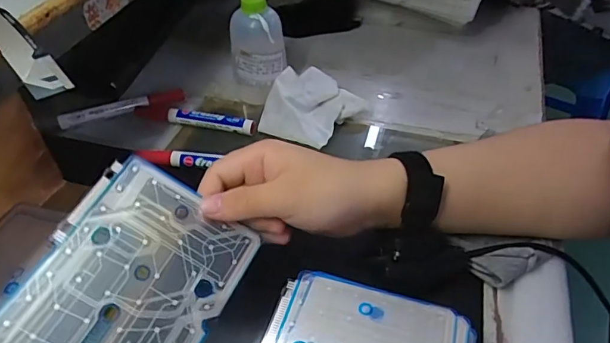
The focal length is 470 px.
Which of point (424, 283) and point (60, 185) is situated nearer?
point (424, 283)

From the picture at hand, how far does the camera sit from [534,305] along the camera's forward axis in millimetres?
368

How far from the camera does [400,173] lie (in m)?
0.347

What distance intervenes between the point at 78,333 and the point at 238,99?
0.348m

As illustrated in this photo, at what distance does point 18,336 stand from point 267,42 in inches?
14.14

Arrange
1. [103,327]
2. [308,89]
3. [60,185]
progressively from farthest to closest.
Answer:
[308,89], [60,185], [103,327]

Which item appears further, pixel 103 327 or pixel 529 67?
pixel 529 67

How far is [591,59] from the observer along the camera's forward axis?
1.340 meters

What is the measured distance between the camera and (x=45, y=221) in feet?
1.305

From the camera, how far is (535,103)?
571mm

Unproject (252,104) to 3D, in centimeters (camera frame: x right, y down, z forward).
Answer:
(-6.3, -8.1, 56.7)

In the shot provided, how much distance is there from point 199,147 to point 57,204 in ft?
0.511

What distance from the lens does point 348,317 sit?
31.5cm

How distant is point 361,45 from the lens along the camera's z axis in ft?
2.329

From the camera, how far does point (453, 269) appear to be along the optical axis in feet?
1.222

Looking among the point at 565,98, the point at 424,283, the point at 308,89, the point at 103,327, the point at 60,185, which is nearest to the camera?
the point at 103,327

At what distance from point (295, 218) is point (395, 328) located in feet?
0.320

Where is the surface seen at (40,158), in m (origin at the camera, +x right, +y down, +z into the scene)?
(-0.244, -0.012, 0.434)

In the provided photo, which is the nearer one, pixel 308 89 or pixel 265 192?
pixel 265 192

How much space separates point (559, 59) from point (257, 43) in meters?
1.143

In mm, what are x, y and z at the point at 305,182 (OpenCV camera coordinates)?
(0, 8, 324)

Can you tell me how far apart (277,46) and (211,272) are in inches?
11.66

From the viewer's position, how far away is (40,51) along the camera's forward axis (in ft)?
0.896
